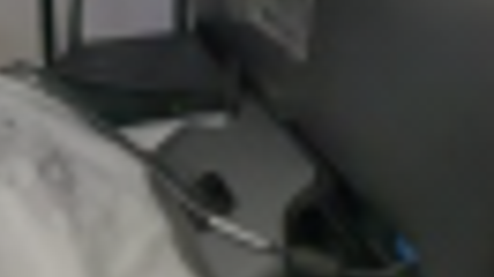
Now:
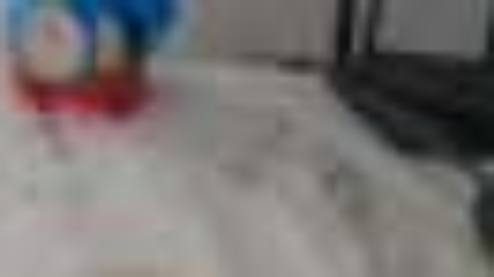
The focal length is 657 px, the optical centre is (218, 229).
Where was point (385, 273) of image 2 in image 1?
[85, 229]
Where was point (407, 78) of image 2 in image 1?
[102, 67]
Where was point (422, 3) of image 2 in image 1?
out of view
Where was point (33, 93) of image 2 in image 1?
out of view
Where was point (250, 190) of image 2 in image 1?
out of view
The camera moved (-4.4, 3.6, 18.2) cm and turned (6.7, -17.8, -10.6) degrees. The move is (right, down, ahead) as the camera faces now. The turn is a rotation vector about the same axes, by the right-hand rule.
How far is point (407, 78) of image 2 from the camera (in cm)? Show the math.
Match in image 1: (102, 67)
Lens distortion: too large to triangulate
Depth by eye ≈ 55.6 cm
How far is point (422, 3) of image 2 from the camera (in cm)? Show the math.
Match in image 1: out of view, so can't triangulate
Depth by eye ≈ 78.3 cm
